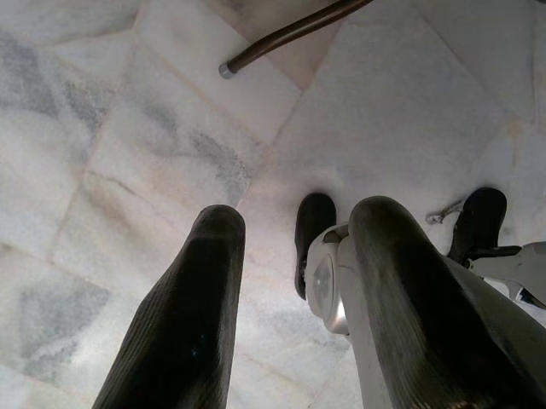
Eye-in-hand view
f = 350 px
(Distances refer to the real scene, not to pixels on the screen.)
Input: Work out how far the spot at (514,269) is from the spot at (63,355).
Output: The distance is about 31.6 inches.
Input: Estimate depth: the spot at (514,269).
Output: It's roughly 17.4 inches from the lens.
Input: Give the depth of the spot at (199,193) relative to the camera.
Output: 25.0 inches or so.
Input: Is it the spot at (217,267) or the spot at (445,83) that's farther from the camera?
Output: The more distant is the spot at (445,83).
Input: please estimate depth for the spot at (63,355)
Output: 27.1 inches or so.
